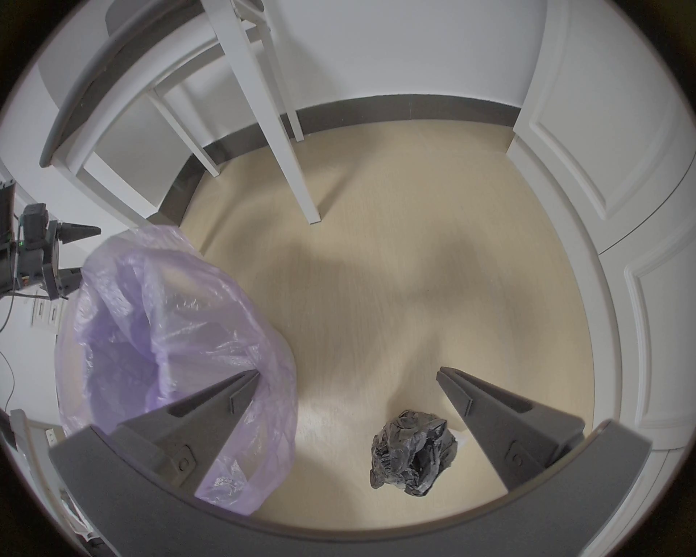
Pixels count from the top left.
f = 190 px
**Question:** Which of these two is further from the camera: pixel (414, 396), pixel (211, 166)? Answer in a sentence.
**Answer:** Comparing pixel (211, 166) and pixel (414, 396), the more distant object is pixel (211, 166).

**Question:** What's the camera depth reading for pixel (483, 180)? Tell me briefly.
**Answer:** The camera depth at pixel (483, 180) is 37.6 cm.

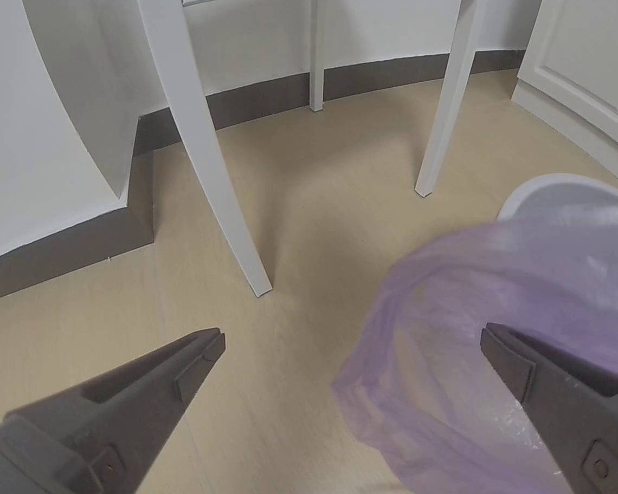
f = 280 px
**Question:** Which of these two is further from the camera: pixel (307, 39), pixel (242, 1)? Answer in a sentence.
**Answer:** Comparing pixel (242, 1) and pixel (307, 39), the more distant object is pixel (307, 39).

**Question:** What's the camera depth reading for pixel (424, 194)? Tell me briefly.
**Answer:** The camera depth at pixel (424, 194) is 47.9 cm.

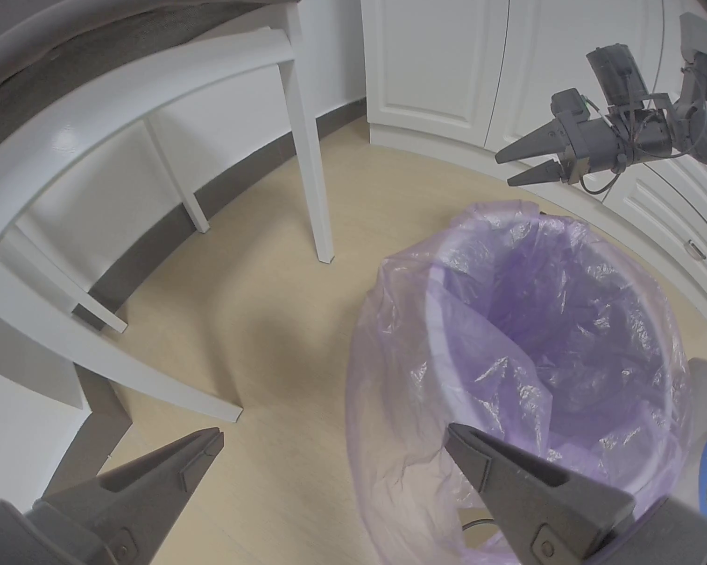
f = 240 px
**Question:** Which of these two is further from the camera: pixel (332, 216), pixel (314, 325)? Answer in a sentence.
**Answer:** Comparing pixel (314, 325) and pixel (332, 216), the more distant object is pixel (332, 216).

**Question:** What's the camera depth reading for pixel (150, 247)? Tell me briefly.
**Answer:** The camera depth at pixel (150, 247) is 47.2 cm.

